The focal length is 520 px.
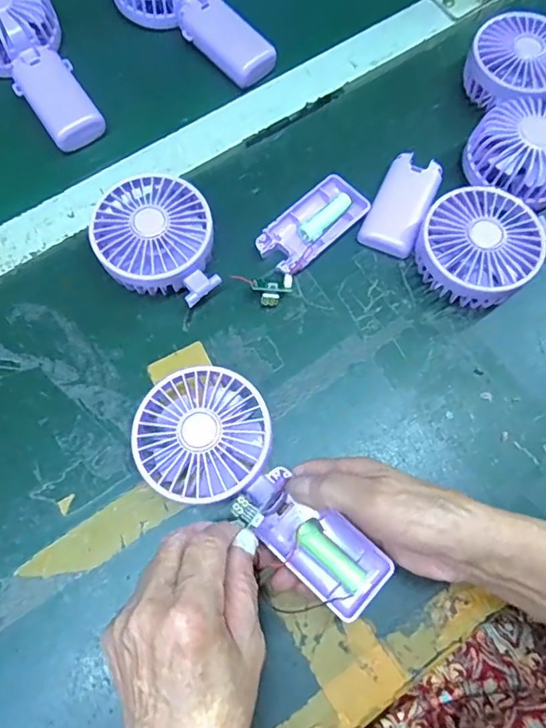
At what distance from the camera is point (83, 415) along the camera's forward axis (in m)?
0.371

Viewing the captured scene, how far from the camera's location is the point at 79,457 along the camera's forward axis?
1.186 ft

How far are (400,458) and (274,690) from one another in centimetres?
16.7

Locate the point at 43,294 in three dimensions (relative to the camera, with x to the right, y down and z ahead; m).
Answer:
(-0.179, -0.055, 0.402)

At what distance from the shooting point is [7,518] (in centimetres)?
34.6

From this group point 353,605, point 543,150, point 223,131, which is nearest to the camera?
point 353,605

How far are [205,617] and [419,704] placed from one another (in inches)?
6.55

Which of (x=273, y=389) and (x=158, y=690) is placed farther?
(x=273, y=389)

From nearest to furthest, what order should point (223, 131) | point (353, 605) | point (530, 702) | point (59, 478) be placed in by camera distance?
point (530, 702)
point (353, 605)
point (59, 478)
point (223, 131)

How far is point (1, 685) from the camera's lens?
0.315 meters

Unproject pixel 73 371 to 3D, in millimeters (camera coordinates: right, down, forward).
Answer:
(-148, 5, 382)

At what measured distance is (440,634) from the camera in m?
0.325

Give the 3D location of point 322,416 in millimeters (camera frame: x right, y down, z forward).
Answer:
(36, 38, 372)

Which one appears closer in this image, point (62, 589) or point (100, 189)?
point (62, 589)

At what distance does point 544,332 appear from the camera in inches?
15.65

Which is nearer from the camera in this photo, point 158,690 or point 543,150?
point 158,690

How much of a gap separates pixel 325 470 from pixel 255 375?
95 mm

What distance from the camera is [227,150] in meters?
0.445

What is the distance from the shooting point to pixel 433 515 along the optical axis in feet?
0.890

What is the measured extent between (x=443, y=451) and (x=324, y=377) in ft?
0.324

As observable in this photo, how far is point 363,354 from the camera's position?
386mm

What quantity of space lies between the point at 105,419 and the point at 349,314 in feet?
0.650

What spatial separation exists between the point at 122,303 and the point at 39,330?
65 mm
